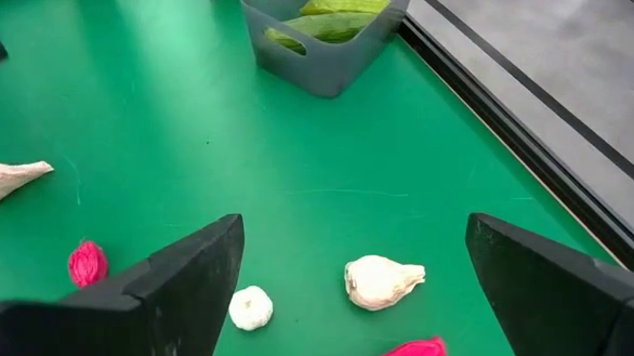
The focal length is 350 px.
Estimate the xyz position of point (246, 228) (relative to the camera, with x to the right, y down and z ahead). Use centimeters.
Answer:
(-6.4, 4.6, 31.9)

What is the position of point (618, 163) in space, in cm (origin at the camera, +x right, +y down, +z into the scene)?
(128.3, -6.0, 148.0)

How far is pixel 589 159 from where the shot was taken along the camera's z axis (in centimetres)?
148.4

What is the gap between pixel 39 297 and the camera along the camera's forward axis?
0.278 meters

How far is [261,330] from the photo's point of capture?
27.5 centimetres

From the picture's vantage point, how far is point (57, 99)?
0.387 meters

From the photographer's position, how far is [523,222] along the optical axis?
0.340 m

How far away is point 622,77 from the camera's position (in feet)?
5.915

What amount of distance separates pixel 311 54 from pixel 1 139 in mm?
325

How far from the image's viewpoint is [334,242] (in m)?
0.317

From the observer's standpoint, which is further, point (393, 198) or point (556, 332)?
point (393, 198)

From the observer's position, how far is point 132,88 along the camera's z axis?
0.402 metres

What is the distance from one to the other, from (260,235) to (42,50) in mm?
368

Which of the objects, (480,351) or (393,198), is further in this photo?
(393,198)

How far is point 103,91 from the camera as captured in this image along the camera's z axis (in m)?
0.397

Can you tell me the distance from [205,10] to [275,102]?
203 mm

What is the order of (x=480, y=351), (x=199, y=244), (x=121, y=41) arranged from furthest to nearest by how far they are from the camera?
(x=121, y=41) → (x=480, y=351) → (x=199, y=244)

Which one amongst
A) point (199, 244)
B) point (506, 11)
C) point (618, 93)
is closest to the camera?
point (199, 244)

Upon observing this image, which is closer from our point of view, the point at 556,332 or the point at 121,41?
the point at 556,332

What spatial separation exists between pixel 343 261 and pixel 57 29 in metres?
0.465

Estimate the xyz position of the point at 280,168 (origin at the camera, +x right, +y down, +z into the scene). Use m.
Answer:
(-0.036, -0.010, 0.356)

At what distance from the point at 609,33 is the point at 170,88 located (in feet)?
8.469

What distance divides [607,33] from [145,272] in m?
2.741
